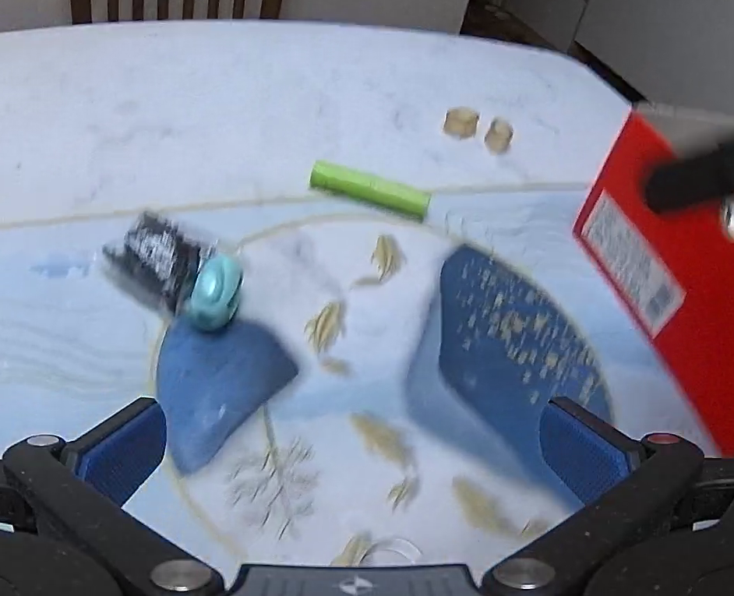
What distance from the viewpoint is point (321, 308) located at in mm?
320

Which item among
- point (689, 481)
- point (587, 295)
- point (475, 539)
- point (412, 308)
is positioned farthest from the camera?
point (587, 295)

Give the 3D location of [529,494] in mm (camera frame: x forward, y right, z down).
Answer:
(265, 79, 96)

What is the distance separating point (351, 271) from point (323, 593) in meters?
0.29

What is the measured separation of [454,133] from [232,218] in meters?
0.22

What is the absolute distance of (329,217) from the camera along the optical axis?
37.3 cm

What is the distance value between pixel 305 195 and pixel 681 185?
26.8cm

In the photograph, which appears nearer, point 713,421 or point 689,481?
point 689,481

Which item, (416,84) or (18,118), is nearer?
(18,118)

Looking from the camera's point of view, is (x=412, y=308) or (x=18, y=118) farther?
(x=18, y=118)

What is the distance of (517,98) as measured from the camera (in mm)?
560

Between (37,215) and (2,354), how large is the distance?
0.352 feet

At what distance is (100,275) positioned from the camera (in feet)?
0.99

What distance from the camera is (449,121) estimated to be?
1.553 ft

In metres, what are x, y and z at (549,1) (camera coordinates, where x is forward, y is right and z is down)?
(2.612, 0.948, -1.501)

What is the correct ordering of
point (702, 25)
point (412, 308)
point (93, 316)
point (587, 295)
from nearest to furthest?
point (93, 316), point (412, 308), point (587, 295), point (702, 25)

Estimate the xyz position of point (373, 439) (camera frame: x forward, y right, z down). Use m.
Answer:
(0.272, 0.003, 0.067)

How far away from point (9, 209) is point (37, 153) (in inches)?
2.42

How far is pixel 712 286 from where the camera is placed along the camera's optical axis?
30.0 centimetres

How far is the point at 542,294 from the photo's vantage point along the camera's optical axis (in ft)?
1.20

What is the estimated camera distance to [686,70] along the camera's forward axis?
197.5cm

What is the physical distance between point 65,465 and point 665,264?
34.6cm

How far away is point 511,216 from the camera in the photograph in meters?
0.42
